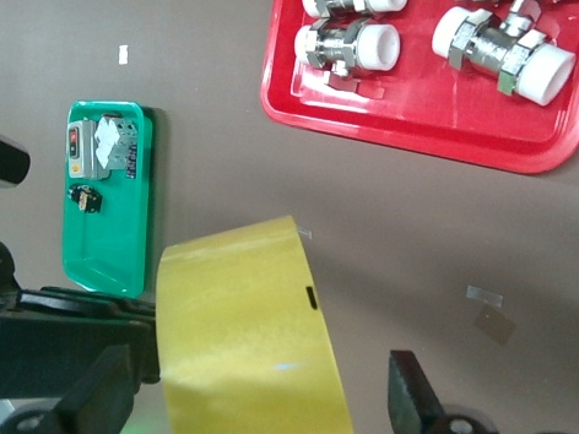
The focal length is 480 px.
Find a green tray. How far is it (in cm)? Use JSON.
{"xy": [103, 244], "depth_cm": 83.7}
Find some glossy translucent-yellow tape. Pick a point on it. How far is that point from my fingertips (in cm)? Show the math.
Where the fingertips would meet: pixel (265, 363), depth ≈ 16.4 cm
Glossy translucent-yellow tape: pixel (250, 378), depth ≈ 13.9 cm
Forward = object depth - fingertip depth = 13.9 - 16.4 = -2.5 cm
Right of the fingertips ≈ -0.3 cm
Down from the fingertips ≈ -0.5 cm
Distance = sqrt(forward^2 + right^2 + down^2) = sqrt((-2.5)^2 + (-0.3)^2 + (-0.5)^2) = 2.6 cm
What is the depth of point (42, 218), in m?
1.045
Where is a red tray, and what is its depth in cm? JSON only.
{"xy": [428, 108], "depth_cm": 43.9}
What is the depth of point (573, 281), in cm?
36.6
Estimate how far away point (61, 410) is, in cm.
11.5
